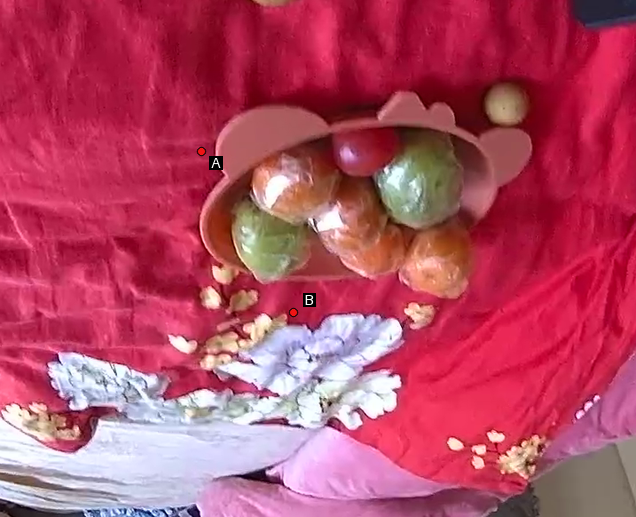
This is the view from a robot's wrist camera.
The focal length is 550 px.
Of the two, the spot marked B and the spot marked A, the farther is the spot marked B.
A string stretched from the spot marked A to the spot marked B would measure 17.7 cm.
